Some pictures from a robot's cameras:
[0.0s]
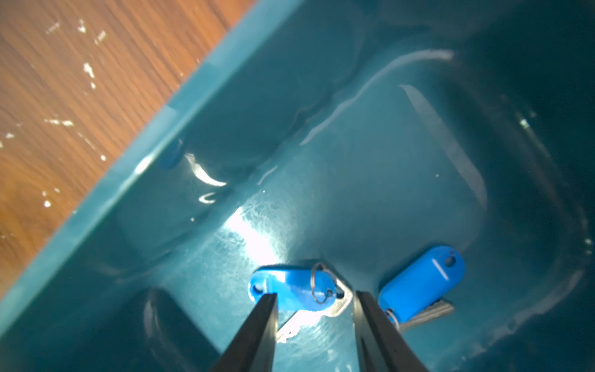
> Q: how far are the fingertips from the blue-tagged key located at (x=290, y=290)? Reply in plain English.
About 2.4 centimeters straight-line.
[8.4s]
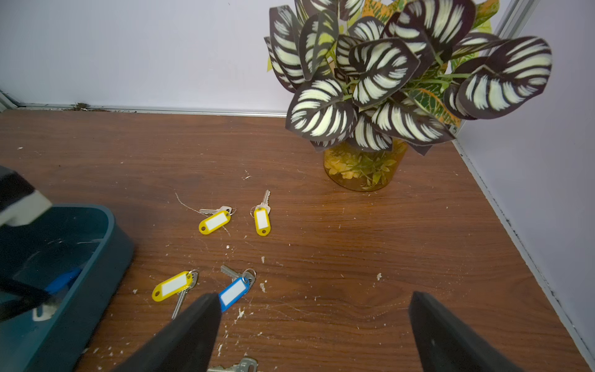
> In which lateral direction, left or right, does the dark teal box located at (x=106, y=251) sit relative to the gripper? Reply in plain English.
It's left for the dark teal box located at (x=106, y=251).
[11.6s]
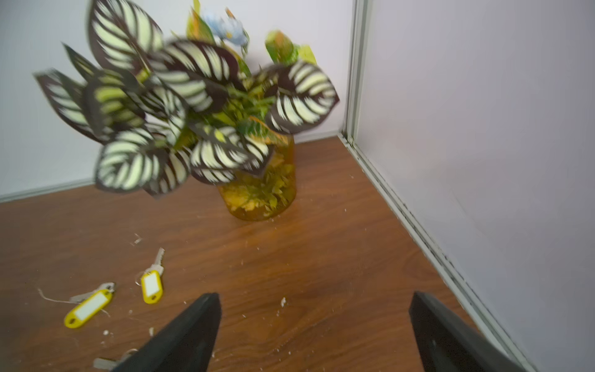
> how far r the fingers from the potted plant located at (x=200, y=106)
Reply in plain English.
My estimate: 16.5 centimeters.
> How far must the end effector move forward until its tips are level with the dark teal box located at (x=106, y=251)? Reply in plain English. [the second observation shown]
Around 13.1 centimeters to go.
